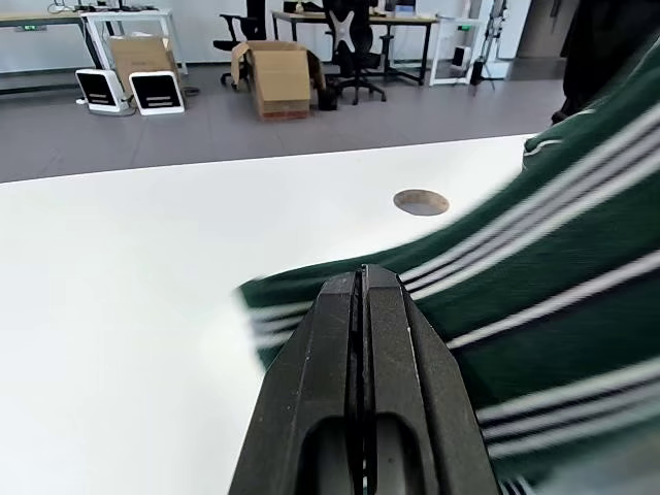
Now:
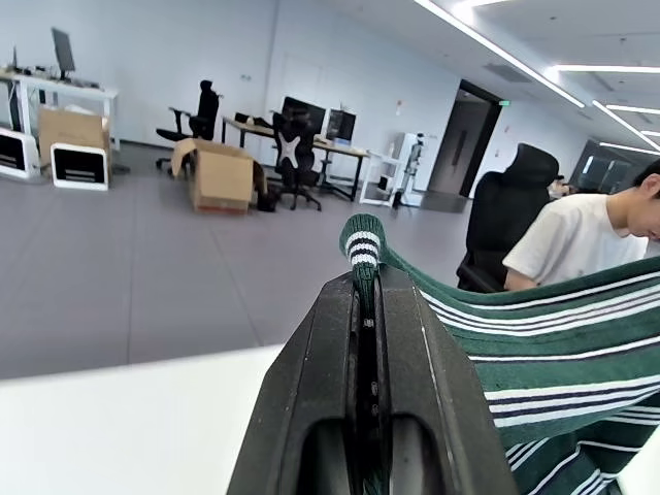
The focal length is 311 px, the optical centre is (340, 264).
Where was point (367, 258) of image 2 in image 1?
moved
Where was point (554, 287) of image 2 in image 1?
moved
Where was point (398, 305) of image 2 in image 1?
on the gripper
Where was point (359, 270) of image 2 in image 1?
on the gripper
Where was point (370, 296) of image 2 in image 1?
on the gripper
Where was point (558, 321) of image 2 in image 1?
out of view
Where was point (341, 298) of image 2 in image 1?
on the gripper
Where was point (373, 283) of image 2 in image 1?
on the gripper
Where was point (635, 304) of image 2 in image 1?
out of view
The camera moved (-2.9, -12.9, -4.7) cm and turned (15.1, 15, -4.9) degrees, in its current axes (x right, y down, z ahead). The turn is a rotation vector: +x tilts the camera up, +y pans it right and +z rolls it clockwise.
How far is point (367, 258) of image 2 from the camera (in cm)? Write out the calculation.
In image 1: it moved, so can't triangulate
Depth by eye ≈ 9.1 cm
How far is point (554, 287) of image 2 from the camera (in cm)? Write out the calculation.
In image 1: it moved, so can't triangulate
Depth by eye ≈ 13.6 cm
